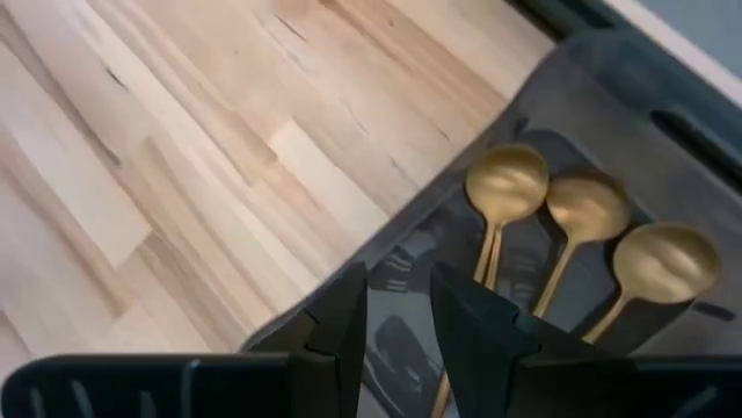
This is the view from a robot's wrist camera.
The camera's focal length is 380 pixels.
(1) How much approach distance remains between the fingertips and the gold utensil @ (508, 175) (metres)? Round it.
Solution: 0.08 m
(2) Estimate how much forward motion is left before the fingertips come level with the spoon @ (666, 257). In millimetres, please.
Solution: 50 mm
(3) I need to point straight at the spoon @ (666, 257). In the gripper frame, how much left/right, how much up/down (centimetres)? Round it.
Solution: 12 cm to the right, 2 cm down
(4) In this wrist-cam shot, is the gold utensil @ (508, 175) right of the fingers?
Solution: Yep
